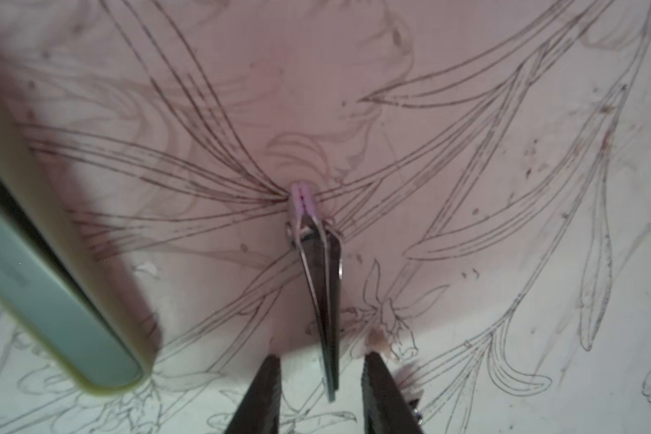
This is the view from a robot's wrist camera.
1. how far the small clipper near <315, 241> from gripper fingers
A rough figure will do. Reply in plain English.
The gap from the gripper tips to the small clipper near <315, 241> is around 4cm.
